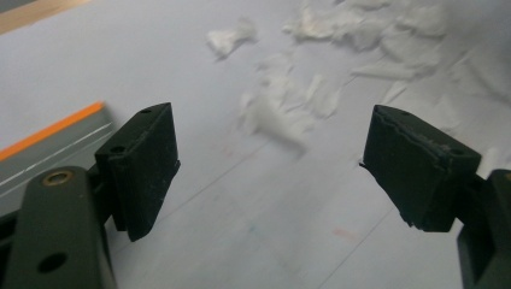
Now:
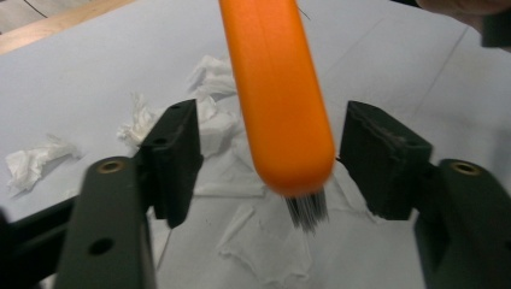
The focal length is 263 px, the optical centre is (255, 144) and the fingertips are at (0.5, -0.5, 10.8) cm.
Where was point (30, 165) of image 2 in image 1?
[223, 41]
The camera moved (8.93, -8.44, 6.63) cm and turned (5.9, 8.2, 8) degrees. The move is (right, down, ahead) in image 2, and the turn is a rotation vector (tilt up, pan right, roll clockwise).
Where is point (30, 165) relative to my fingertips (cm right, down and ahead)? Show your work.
Match in image 1: (223, 41)
Lens distortion: small
Without the rotation = (223, 41) rotated by (-5.9, -8.2, -8) degrees = (173, 76)
Parallax in x = 173 - 30 = 143 px
Pixels from centre = 173 - 255 = -82 px
Depth = (focal length · move right - pixels from centre · move ahead) / parallax = (263 · 8.93 - (-82) · 6.63) / 143 = (2348.59 - (-543.66)) / 143 = 2892.25 / 143 = 20.2 cm
Right of the camera ≈ -17.5 cm
Down from the camera ≈ 1.6 cm
Offset = (right, down, depth) - fingertips = (-17.5, 1.6, 20.2) - (0.5, -0.5, 10.8) = (-18.0, 2.1, 9.4) cm
Would closing now pinch that exact spot? no
